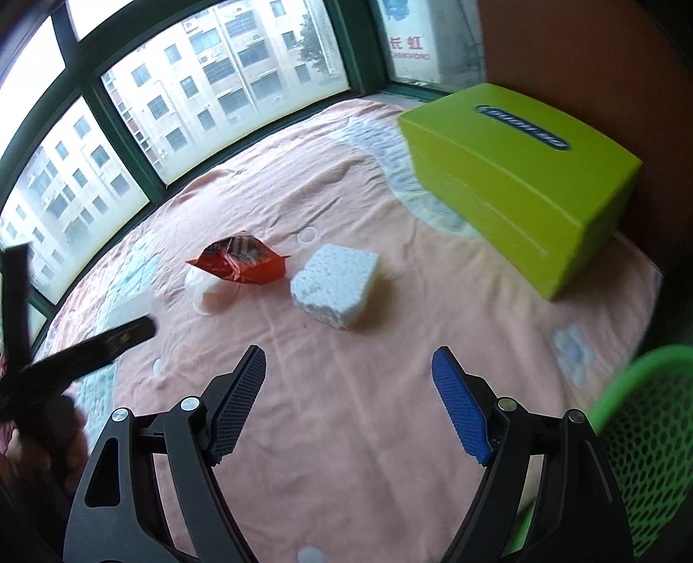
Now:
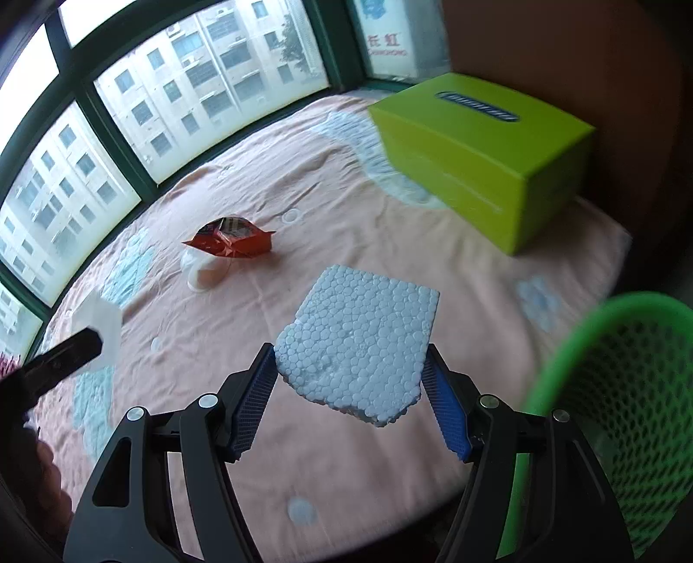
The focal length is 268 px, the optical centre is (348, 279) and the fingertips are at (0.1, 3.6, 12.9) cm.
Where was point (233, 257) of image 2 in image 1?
[242, 282]
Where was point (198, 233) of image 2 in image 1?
[204, 252]
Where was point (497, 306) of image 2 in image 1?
[532, 359]
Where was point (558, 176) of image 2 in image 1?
[609, 217]
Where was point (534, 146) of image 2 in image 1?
[589, 183]
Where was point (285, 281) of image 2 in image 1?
[300, 315]
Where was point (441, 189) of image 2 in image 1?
[477, 217]
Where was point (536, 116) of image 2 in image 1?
[586, 143]
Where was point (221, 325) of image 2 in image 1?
[228, 357]
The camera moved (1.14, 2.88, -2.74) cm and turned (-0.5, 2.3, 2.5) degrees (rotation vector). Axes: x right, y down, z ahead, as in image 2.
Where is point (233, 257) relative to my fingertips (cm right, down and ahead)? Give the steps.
Same point in image 1: (242, 282)
Lens distortion: too large to triangulate
Depth ~ 25.9 cm
Right of the camera ~ -12.0 cm
Down from the camera ~ -2.4 cm
From the fingertips = (right, down, depth) - fingertips = (-12.0, -2.4, 25.9) - (0.1, 3.6, 12.9) = (-12.1, -6.0, 13.0) cm
Between the fingers? no
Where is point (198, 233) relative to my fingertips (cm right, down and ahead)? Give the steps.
Same point in image 1: (204, 252)
Lens distortion: too large to triangulate
Depth ~ 26.0 cm
Right of the camera ~ -16.7 cm
Down from the camera ~ -5.1 cm
From the fingertips = (right, down, depth) - fingertips = (-16.7, -5.1, 26.0) - (0.1, 3.6, 12.9) = (-16.8, -8.7, 13.1) cm
Between the fingers? no
